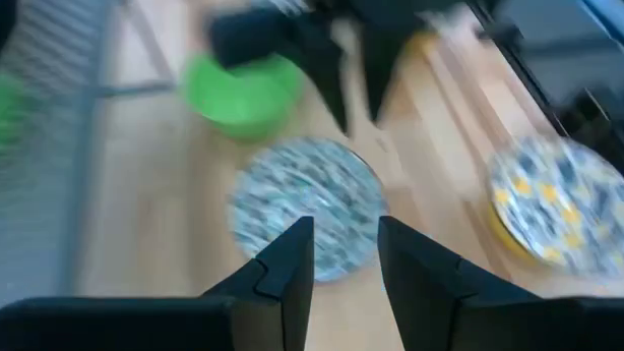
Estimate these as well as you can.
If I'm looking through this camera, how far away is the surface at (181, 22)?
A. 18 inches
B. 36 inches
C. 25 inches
A. 18 inches

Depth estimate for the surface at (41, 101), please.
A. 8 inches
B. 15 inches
B. 15 inches

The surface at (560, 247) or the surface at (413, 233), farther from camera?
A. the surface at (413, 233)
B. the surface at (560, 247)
B. the surface at (560, 247)

